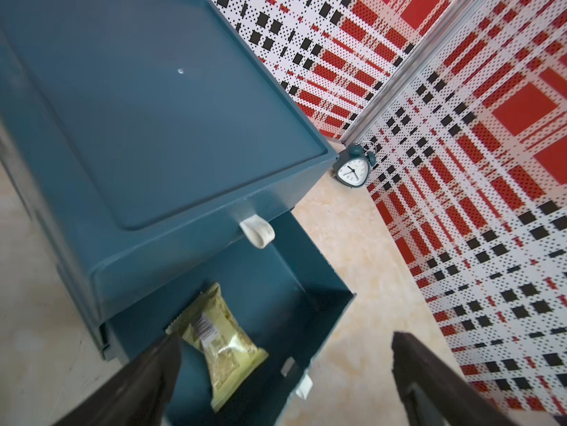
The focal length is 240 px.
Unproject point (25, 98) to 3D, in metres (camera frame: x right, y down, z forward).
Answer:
(-0.110, -0.045, 0.101)

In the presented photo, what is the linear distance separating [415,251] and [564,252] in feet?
0.865

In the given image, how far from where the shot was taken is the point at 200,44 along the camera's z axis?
0.645ft

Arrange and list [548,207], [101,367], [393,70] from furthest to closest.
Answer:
1. [393,70]
2. [548,207]
3. [101,367]

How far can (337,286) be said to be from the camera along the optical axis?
0.266 metres

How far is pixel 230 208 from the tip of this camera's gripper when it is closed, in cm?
7.0

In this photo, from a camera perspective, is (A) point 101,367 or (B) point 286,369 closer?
(B) point 286,369

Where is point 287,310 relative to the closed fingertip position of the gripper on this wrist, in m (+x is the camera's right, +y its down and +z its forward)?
(0.005, 0.055, 0.178)

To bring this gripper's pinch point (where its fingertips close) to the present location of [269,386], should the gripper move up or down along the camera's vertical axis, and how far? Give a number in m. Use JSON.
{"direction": "down", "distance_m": 0.094}

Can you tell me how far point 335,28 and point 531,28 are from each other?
37.8cm

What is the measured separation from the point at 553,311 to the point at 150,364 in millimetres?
662

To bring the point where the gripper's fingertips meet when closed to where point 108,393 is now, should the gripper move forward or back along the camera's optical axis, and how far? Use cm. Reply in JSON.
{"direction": "back", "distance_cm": 2.9}

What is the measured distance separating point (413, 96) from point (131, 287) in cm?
75.4

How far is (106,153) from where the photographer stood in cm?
10.7

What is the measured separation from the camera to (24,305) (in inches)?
9.01

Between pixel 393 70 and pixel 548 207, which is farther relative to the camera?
pixel 393 70

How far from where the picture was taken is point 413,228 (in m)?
0.649

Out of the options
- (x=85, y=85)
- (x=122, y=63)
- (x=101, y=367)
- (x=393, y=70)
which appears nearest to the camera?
(x=85, y=85)

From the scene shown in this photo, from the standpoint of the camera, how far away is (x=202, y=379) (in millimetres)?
201

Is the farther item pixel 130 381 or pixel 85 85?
pixel 85 85

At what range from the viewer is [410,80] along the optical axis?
647mm

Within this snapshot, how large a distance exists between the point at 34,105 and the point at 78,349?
23.0cm

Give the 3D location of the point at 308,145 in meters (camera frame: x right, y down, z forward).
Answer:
(0.021, -0.053, 0.200)

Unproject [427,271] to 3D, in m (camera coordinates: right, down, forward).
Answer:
(0.372, 0.142, 0.619)

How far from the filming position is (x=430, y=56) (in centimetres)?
60.3

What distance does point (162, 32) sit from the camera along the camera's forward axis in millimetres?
178

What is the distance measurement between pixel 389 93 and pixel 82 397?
822 mm
